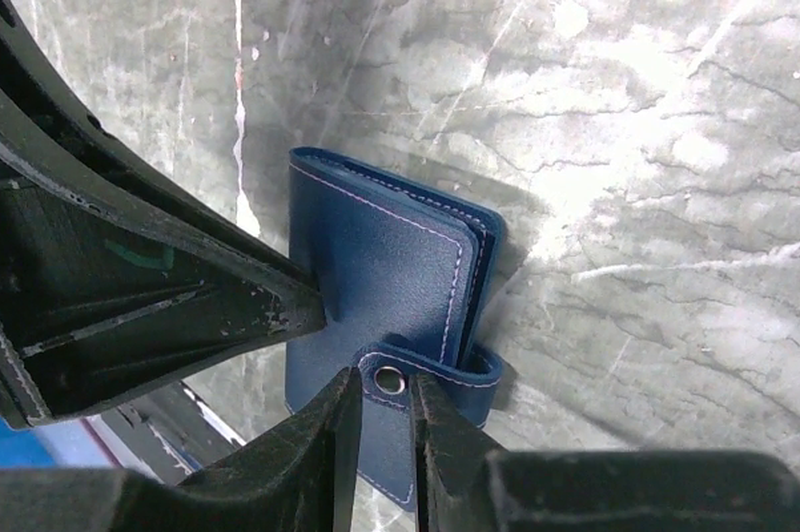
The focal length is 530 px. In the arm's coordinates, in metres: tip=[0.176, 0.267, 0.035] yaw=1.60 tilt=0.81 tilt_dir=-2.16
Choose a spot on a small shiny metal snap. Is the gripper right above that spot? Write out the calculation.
Small shiny metal snap: pixel (390, 382)
Where the gripper would land: (394, 374)
Offset right in the picture ≈ -0.003 m
Offset up in the picture ≈ -0.005 m
Picture right, in the arm's axes = (cos(yaw), sin(yaw)) = (cos(1.60), sin(1.60)) = (-0.029, 1.000)
Picture up, in the arm's axes = (-sin(yaw), cos(yaw)) = (-1.000, -0.029)
Move = offset right × picture right + offset up × picture up = -0.003 × (-0.029, 1.000) + (-0.005) × (-1.000, -0.029) = (0.005, -0.003) m
Target = tip + move = (0.176, 0.267) + (0.005, -0.003) = (0.181, 0.264) m
Distance to move = √(0.005² + (-0.003)²) = 0.006 m
Lined up (within 0.02 m)? 0.006 < 0.02, so yes
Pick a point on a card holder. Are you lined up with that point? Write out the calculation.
Card holder: pixel (400, 253)
Where the gripper would land: (394, 374)
Offset right in the picture ≈ -0.004 m
Offset up in the picture ≈ 0.033 m
Picture right, in the arm's axes = (cos(yaw), sin(yaw)) = (cos(1.60), sin(1.60)) = (-0.029, 1.000)
Picture up, in the arm's axes = (-sin(yaw), cos(yaw)) = (-1.000, -0.029)
Move = offset right × picture right + offset up × picture up = -0.004 × (-0.029, 1.000) + 0.033 × (-1.000, -0.029) = (-0.033, -0.005) m
Target = tip + move = (0.176, 0.267) + (-0.033, -0.005) = (0.143, 0.262) m
Distance to move = √((-0.033)² + (-0.005)²) = 0.033 m
Lined up (within 0.02 m)? 0.033 ≥ 0.02, so no
